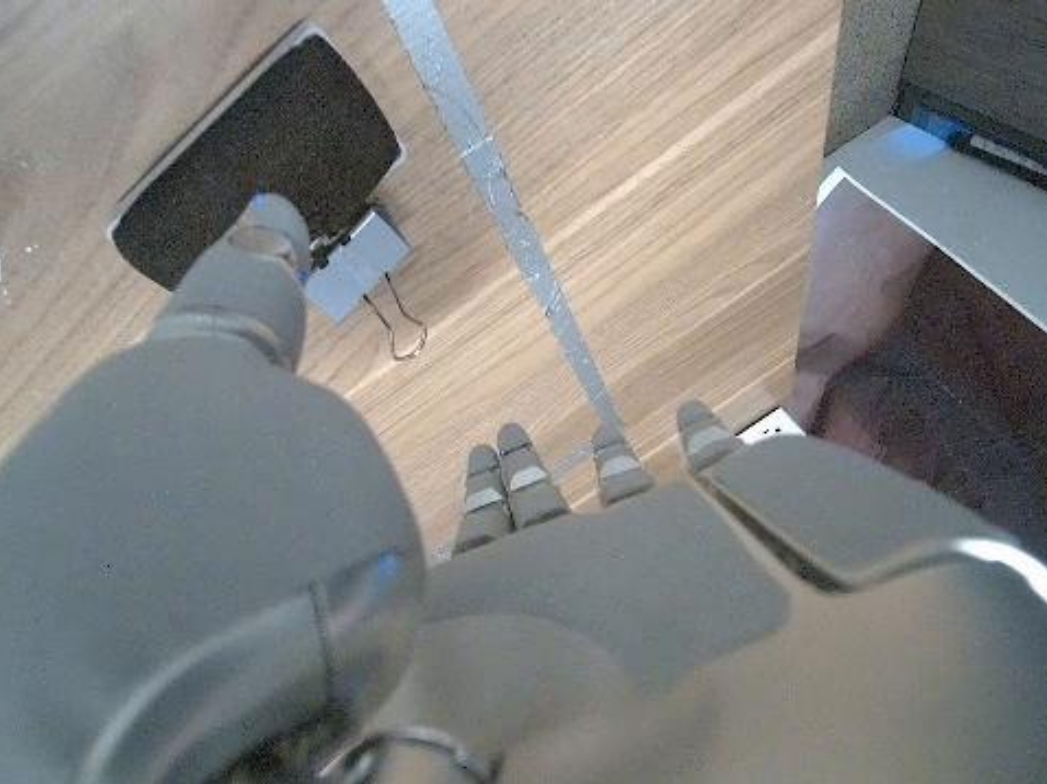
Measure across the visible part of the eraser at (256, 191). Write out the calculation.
Actual size ≈ 11.0 cm
Edge pixels: (162, 286), (362, 86)
Size in pixels = √((362 - 162)² + (286 - 86)²) = 283 px
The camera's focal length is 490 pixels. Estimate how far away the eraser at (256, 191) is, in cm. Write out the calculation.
Distance = focal length · actual size / size in pixels = 490 · 11.0 / 283 = 19.0 cm
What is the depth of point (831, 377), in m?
0.68
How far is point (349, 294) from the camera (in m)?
0.23
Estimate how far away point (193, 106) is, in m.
0.19
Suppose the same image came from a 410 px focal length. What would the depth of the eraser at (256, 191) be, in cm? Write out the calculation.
Distance = focal length · actual size / size in pixels = 410 · 11.0 / 283 = 15.9 cm
